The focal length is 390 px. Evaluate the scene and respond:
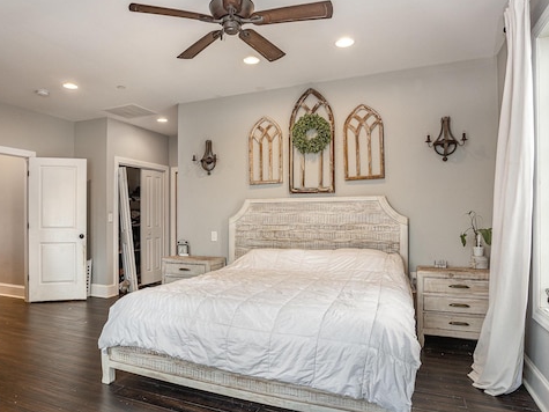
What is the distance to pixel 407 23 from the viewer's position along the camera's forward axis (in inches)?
128

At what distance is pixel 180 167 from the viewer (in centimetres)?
514

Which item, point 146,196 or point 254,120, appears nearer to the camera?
point 254,120

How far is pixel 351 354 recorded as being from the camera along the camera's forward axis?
6.54 ft

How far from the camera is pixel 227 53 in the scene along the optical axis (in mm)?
3640

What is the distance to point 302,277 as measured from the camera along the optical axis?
11.0 feet

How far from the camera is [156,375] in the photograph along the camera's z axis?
2.48 metres

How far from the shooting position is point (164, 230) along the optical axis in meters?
7.02

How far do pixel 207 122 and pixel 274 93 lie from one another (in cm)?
95

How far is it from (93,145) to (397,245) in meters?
4.51

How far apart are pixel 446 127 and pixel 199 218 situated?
298cm

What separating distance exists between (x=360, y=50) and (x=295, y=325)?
106 inches

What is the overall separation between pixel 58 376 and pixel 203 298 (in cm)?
133

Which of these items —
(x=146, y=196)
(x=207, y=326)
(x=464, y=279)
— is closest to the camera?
(x=207, y=326)

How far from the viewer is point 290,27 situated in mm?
3190

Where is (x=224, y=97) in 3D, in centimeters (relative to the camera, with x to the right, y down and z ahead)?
(-63, -135, 493)

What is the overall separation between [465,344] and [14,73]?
5.21 metres

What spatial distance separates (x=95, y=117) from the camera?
18.6 feet

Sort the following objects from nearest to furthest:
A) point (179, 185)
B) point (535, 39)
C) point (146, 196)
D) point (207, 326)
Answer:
1. point (207, 326)
2. point (535, 39)
3. point (179, 185)
4. point (146, 196)

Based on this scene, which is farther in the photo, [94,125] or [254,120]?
[94,125]

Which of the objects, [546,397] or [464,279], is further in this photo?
[464,279]

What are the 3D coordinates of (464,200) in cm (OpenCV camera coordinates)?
(185, -5, 402)

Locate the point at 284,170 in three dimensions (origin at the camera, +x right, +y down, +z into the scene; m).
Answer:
(0.11, -0.41, 4.60)
